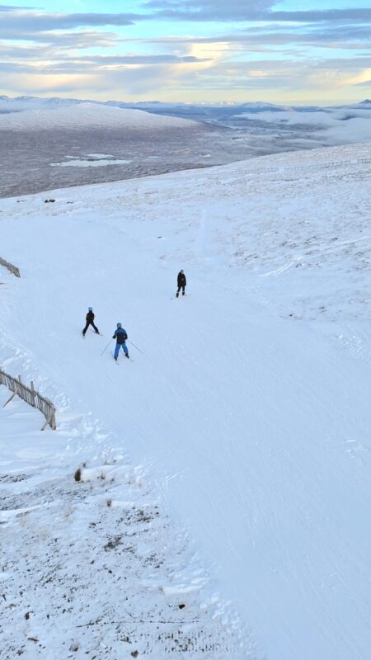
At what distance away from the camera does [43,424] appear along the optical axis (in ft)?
41.2

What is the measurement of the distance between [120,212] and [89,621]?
34.4 meters

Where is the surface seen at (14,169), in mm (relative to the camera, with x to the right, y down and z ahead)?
(-21686, -20327, 68625)

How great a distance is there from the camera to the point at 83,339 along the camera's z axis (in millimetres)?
18016

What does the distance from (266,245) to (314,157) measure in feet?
119

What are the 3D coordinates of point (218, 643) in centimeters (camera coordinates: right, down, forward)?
(43, 415, 718)

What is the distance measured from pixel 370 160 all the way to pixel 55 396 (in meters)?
46.9

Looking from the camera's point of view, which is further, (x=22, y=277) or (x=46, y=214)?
(x=46, y=214)

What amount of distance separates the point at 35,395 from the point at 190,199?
31.4 meters

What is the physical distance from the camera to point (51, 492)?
33.4 feet

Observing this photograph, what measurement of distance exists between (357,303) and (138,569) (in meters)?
13.6

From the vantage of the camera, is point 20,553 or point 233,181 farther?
point 233,181

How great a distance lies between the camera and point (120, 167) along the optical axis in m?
68.8

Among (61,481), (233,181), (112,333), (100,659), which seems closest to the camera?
(100,659)

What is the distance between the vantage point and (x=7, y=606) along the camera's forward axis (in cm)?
773

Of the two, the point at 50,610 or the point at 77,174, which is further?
the point at 77,174

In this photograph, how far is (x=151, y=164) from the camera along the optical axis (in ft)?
232

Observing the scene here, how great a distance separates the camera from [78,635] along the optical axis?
7.28 meters

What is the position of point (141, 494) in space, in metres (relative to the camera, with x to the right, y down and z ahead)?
(-0.82, 3.06, 10.08)

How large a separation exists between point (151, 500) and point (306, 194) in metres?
32.9

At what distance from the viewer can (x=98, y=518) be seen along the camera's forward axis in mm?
9484

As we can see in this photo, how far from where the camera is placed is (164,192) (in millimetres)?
45562

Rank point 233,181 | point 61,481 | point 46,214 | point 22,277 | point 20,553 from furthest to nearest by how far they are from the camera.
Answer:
point 233,181, point 46,214, point 22,277, point 61,481, point 20,553
